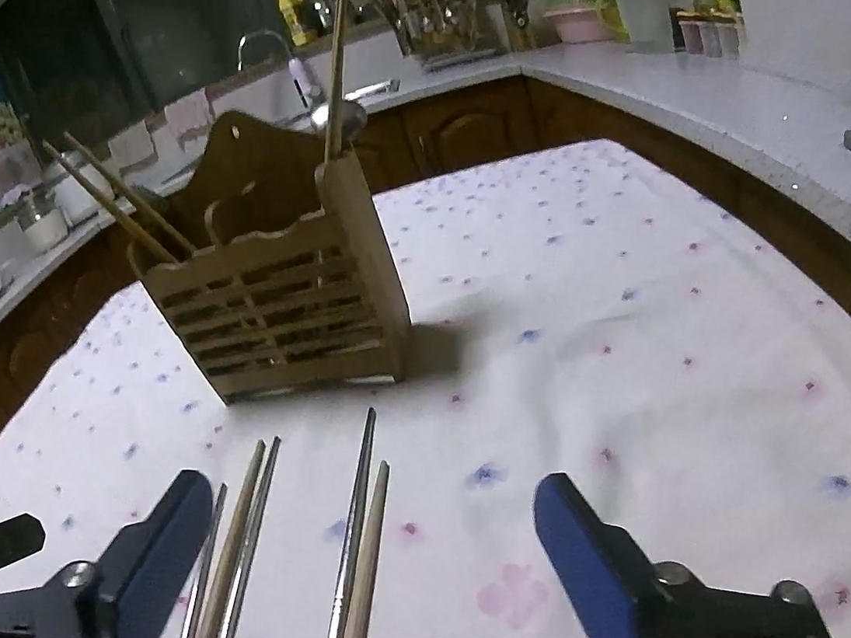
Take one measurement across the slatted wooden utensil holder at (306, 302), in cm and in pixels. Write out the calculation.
Physical size ≈ 13.5 cm
Opposite edges: (233, 194), (343, 380)
Size in the image = sqrt((343 - 233)^2 + (380 - 194)^2) = 216 px
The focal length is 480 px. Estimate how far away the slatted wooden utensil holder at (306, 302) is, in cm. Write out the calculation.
Distance from the camera = focal length * physical size / size in the image = 480 * 13.5 / 216 = 30.0 cm
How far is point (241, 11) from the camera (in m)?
1.576
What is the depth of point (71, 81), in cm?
173.3
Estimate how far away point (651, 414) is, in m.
0.203
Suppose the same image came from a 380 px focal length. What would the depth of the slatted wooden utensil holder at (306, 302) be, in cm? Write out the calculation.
Distance from the camera = focal length * physical size / size in the image = 380 * 13.5 / 216 = 23.8 cm
